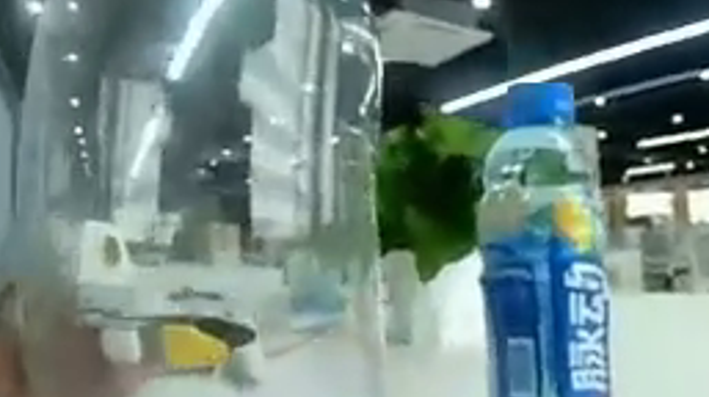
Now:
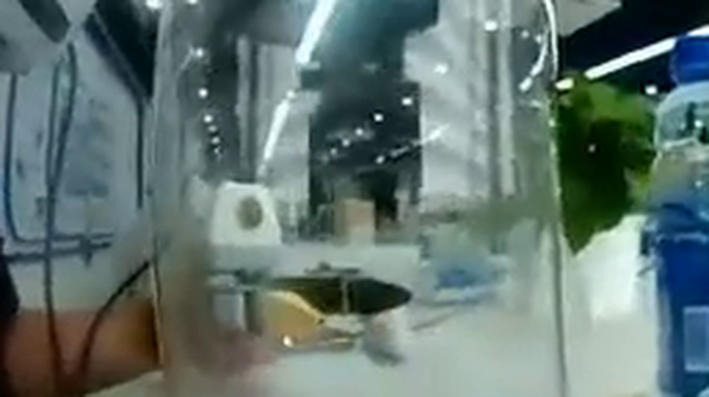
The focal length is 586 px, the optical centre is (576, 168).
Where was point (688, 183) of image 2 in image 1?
[510, 223]
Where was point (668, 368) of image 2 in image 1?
[496, 395]
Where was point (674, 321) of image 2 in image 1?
[499, 351]
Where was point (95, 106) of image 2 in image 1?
out of view
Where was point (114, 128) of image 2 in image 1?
out of view
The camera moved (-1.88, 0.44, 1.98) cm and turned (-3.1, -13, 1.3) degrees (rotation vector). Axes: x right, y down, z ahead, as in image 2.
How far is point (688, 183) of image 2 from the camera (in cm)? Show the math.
In image 1: (510, 223)
Lens distortion: small
With the camera's turn undone = (510, 223) rotated by (3.1, 13, -1.3) degrees = (644, 191)
Shift in x = 644 − 688 = -44 px
Pixels from centre = 644 − 576 = 68 px
Depth = (focal length × move right − pixels from centre × move ahead) / shift = (586 × (-1.88) − 68 × 1.98) / (-44) = (-1101.68 − 134.64) / (-44) = -1236.32 / (-44) = 28.1 cm
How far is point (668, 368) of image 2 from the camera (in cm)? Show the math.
In image 1: (496, 395)
Lens distortion: too large to triangulate
Depth by eye ≈ 28.5 cm
